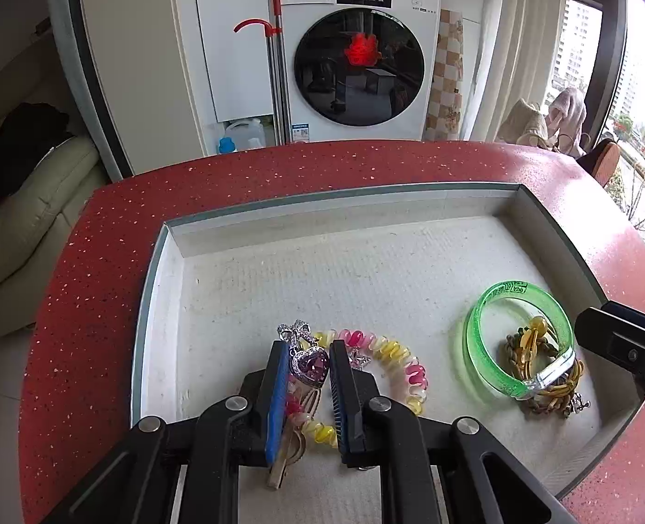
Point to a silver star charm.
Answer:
(358, 360)

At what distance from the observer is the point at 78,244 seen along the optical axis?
21.0cm

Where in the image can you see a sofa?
(29,214)

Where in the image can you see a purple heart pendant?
(310,367)

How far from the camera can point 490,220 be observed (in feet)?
0.716

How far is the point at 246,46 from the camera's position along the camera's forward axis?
76.6cm

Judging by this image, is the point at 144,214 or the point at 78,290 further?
the point at 144,214

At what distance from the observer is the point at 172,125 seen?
665 mm

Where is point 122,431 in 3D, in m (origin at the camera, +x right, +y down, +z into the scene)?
(-0.116, 0.097, 0.113)

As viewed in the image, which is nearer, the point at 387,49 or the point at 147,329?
the point at 147,329

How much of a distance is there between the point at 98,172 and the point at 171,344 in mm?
931

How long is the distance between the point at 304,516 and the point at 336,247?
0.164m

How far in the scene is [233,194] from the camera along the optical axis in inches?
9.62

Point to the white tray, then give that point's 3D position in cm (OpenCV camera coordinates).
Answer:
[354, 260], at (2.1, -0.1, 18.8)

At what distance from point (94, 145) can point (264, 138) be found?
0.657m

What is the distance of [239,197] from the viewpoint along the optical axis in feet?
0.791

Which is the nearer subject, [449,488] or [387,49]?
[449,488]

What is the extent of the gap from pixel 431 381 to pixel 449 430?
0.230 feet

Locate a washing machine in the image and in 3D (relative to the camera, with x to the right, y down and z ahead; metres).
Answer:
(354,52), at (0.121, -0.752, 0.819)

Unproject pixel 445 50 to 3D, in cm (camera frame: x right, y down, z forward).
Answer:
(51.3, -87.7, 86.0)

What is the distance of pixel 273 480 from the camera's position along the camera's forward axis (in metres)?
0.102

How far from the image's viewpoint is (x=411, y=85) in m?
0.940

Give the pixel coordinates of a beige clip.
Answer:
(280,464)
